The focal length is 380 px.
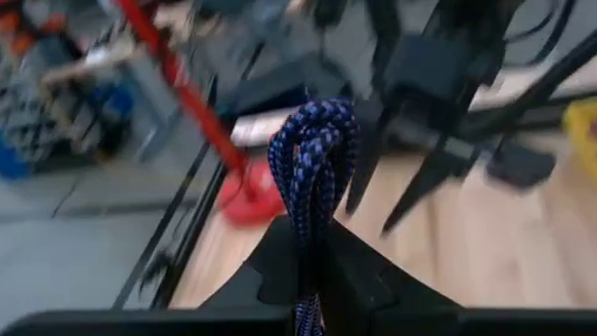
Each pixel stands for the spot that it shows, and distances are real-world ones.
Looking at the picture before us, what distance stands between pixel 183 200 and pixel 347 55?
1.696m

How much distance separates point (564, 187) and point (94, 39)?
110.03 inches

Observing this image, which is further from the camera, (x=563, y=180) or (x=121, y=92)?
(x=121, y=92)

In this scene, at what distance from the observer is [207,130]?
1.802 ft

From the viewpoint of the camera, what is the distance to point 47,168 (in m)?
3.097

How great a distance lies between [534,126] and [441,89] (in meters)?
0.451

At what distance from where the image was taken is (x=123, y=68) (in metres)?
2.662

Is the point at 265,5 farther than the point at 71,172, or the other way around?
the point at 71,172

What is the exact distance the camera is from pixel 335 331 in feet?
0.268

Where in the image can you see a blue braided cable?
(312,167)

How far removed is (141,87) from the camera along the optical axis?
9.290 feet

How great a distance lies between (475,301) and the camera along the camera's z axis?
44.8 centimetres

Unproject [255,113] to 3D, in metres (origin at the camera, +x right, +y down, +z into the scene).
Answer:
(-0.158, -0.197, 1.373)

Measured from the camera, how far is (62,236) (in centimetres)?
237.6

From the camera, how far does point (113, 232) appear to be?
88.39 inches

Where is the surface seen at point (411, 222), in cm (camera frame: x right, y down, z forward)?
(16.2, 7.9, 55.8)

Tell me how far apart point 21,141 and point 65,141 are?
1.115ft
